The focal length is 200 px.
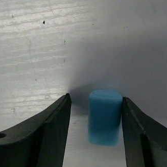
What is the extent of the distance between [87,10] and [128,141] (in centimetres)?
8.5

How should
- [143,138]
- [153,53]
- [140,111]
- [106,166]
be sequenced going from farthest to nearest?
[106,166] > [153,53] > [140,111] > [143,138]

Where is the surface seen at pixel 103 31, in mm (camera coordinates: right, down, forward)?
(14, -35, 133)

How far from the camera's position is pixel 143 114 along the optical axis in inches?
4.15

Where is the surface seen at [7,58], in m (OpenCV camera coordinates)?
(-0.054, -0.018, 0.150)

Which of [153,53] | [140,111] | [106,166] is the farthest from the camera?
[106,166]

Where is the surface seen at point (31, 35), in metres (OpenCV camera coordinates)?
(-0.035, -0.034, 0.141)

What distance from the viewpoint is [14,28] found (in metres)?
0.141

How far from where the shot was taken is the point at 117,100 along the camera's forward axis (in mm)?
132

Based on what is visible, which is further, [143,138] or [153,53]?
[153,53]

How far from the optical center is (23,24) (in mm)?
139

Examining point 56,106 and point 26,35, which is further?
point 26,35

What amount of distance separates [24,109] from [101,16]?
0.094 m

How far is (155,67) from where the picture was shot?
136mm

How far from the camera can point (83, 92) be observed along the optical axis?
15.0 cm

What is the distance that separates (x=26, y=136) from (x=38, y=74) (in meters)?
0.080

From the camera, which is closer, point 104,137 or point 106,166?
point 104,137

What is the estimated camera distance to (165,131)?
82 millimetres

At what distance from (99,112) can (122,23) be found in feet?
0.201

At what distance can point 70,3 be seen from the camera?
130mm

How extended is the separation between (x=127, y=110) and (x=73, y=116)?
0.182 ft

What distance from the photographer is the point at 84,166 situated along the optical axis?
0.573 ft

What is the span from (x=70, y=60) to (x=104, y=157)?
0.086 m
